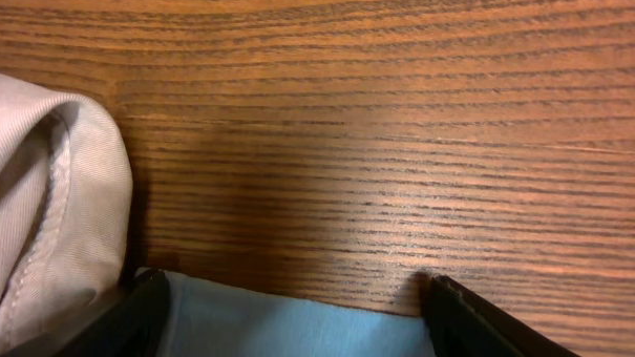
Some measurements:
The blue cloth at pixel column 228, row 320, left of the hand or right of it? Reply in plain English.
Measured against the claw, the blue cloth at pixel column 228, row 320 lies left.
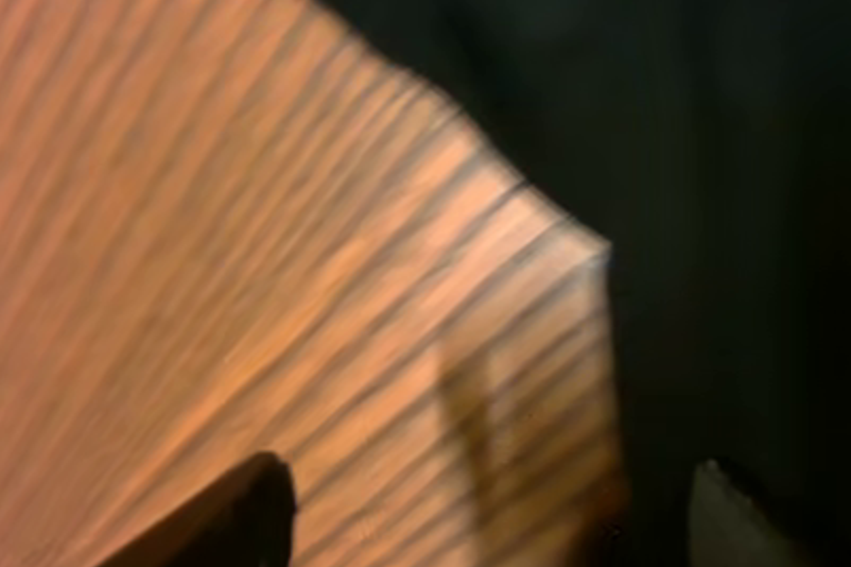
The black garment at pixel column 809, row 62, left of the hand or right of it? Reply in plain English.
Measured against the claw, the black garment at pixel column 809, row 62 lies right.
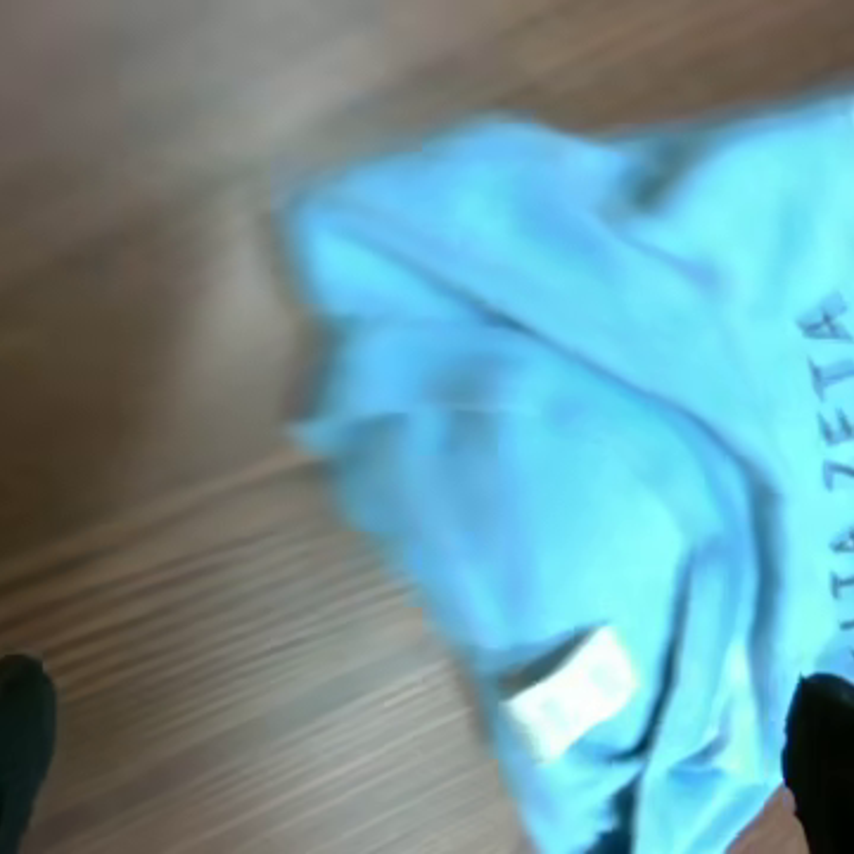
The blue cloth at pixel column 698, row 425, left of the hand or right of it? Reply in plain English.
Measured against the claw, the blue cloth at pixel column 698, row 425 lies right.
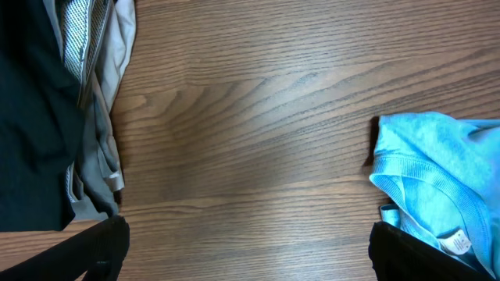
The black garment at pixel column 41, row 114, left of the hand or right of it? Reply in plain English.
Measured against the claw, the black garment at pixel column 41, row 114 lies left.
